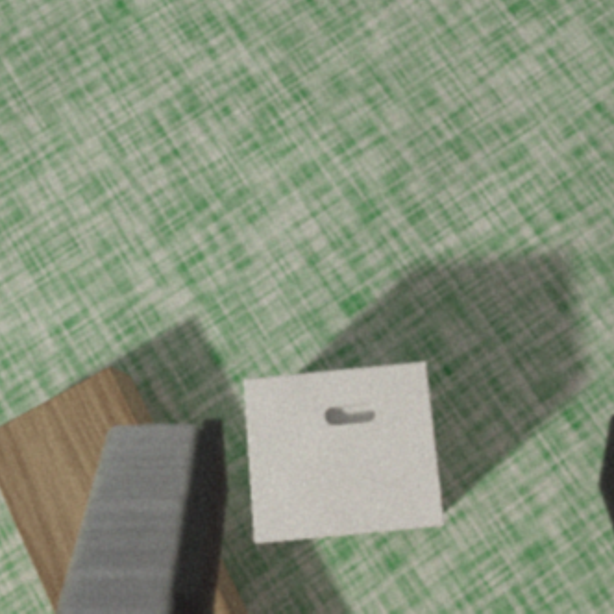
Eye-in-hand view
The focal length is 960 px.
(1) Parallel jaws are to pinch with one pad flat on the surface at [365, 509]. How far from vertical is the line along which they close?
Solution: around 0 degrees
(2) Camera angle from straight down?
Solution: around 13 degrees
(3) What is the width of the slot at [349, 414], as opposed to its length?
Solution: around 0.7 cm
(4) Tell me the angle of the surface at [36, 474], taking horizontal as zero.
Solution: around 0 degrees
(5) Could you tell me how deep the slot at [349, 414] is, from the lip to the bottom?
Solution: around 0.7 cm
